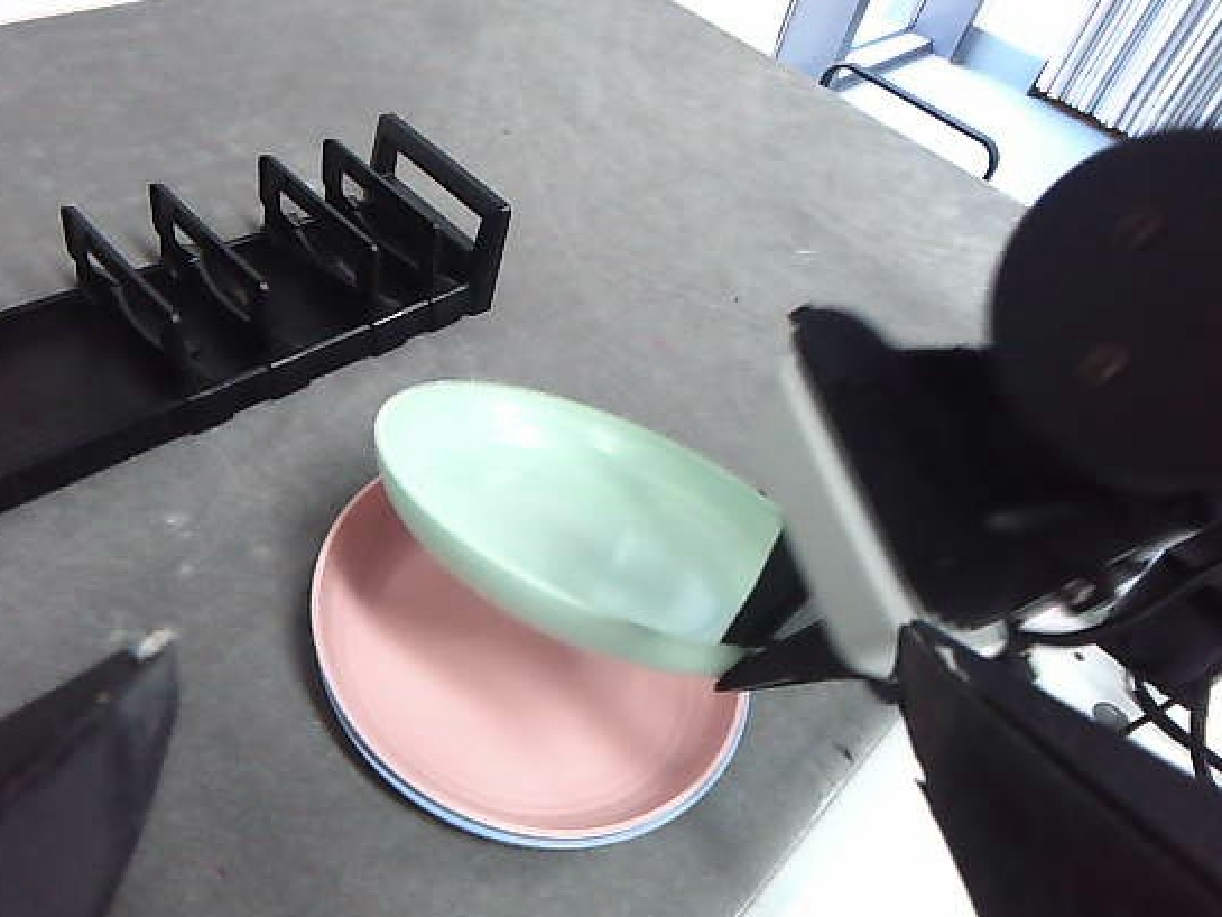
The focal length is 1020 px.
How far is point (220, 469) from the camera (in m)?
0.521
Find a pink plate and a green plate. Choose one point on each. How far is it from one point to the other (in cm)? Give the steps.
Pink plate: pixel (534, 736), depth ≈ 44.7 cm
Green plate: pixel (604, 534), depth ≈ 46.4 cm
Offset across the image ≈ 9.2 cm
Depth offset = 46.4 - 44.7 = 1.7 cm
Distance = √(offset across the image² + depth offset²) = √(9.2² + 1.7²) = 9.4 cm
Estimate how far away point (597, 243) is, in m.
0.748
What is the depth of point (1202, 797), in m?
0.081
